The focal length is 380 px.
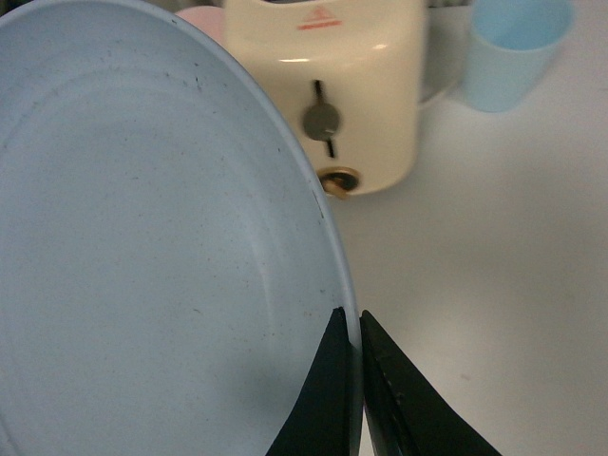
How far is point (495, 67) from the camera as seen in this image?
11.83 inches

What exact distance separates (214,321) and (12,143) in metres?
0.116

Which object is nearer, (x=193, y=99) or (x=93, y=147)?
(x=193, y=99)

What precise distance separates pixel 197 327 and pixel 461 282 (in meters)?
0.228

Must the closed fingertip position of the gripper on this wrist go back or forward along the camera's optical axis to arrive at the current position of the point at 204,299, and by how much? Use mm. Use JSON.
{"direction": "forward", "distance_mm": 28}

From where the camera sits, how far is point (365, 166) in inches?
11.50

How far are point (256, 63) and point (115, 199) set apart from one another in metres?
0.120

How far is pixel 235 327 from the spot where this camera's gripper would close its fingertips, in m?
0.040

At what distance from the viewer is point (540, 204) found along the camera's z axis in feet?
1.031

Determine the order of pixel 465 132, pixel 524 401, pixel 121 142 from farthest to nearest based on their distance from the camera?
pixel 465 132, pixel 524 401, pixel 121 142

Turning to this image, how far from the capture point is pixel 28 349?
162 millimetres

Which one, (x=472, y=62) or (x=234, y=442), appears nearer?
(x=234, y=442)

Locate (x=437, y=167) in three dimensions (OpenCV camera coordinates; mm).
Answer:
(120, -59, 341)

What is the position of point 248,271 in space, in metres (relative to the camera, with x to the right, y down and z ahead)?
(-0.018, 0.012, 0.122)

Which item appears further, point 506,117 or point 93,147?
point 506,117

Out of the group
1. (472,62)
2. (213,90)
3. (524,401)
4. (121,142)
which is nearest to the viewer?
(213,90)

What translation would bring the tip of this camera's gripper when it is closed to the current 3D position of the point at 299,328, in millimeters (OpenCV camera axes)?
(-9, 6, 13)

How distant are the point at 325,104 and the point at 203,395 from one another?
172 millimetres

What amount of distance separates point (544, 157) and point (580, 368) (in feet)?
0.579

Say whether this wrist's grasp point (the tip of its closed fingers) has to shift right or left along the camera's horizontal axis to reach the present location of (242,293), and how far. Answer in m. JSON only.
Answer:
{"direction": "left", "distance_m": 0.028}

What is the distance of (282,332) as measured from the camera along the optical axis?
11.7cm

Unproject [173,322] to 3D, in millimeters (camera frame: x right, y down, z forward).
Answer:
(-46, 32, 134)

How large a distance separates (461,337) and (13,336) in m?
0.273

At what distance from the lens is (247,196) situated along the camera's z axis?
4.69 inches

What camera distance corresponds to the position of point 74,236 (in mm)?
150

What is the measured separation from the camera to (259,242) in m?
0.119

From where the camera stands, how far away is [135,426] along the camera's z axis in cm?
14.6
